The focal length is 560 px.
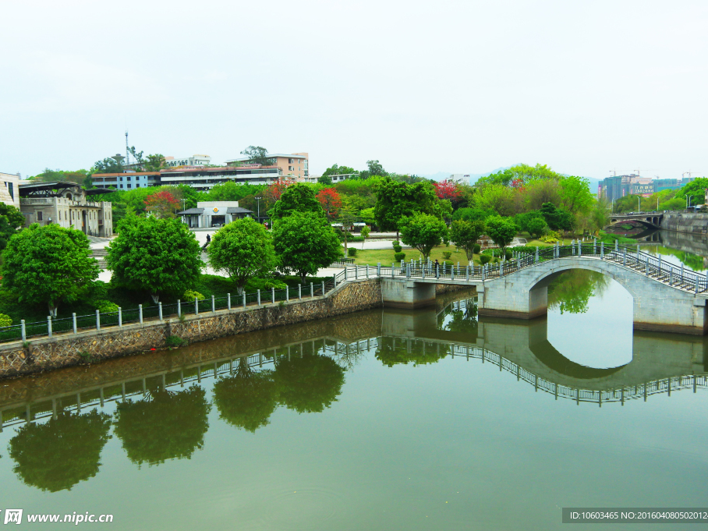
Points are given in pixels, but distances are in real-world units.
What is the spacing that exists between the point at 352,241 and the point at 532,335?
93.1 ft

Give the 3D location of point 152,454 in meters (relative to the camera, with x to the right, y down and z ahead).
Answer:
(-5.57, 5.23, 15.47)

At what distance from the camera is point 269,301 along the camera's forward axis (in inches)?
1157

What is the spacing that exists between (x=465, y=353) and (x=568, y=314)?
10.4 metres

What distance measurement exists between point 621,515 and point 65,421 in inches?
630

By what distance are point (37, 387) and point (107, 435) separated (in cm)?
518

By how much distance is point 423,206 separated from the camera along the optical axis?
51.0 metres

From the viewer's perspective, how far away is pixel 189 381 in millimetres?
21744

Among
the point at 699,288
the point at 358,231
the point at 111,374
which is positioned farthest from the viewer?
the point at 358,231

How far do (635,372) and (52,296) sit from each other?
23671 millimetres

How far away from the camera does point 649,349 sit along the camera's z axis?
83.3 feet

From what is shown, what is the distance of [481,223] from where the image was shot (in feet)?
131

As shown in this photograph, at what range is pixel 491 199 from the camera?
68.8 meters

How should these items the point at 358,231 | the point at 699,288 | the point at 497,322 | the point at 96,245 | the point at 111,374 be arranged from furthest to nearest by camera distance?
1. the point at 358,231
2. the point at 96,245
3. the point at 497,322
4. the point at 699,288
5. the point at 111,374

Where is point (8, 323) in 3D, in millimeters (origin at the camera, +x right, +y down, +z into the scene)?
(-13255, 2215, 21464)

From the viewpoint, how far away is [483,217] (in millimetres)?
52010

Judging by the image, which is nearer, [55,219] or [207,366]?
[207,366]

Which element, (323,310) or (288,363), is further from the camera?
(323,310)

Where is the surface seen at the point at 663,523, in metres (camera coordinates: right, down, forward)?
(6.60, 5.51, 12.09)

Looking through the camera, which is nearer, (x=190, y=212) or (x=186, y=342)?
(x=186, y=342)

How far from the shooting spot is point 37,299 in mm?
22284

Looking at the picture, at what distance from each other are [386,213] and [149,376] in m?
32.3

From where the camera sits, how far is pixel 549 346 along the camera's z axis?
1070 inches
